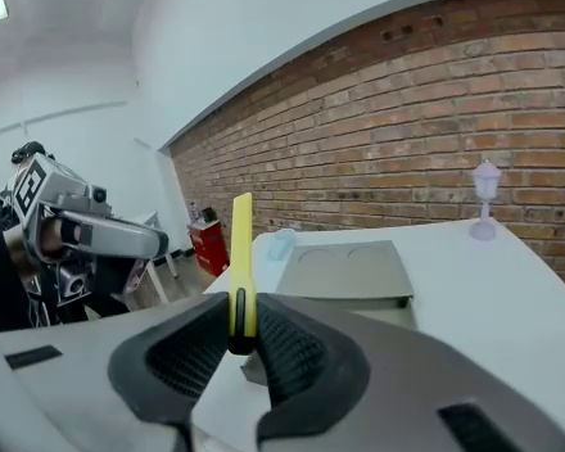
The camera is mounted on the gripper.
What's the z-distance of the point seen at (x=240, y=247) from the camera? 0.122 m.
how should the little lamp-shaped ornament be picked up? gently, by its thin stem
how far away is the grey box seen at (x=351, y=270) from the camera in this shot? 0.374 m.
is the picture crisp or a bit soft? a bit soft and blurry
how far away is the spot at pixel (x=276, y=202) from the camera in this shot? 1.134 m.
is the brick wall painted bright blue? no, it's reddish-brown brick
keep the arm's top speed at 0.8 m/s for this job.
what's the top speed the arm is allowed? the arm's top speed is 0.8 m/s.
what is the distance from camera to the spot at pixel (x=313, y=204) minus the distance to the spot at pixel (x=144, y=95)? -0.452 m.
